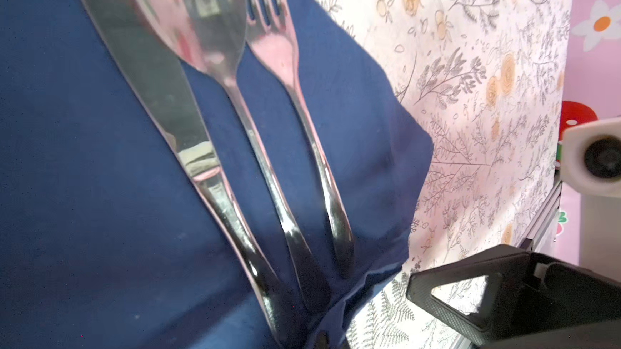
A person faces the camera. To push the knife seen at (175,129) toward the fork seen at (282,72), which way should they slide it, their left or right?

Left

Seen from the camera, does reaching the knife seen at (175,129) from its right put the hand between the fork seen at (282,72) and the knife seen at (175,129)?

Yes

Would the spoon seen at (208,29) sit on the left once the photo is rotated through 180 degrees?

No

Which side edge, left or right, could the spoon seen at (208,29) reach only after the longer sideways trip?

Right

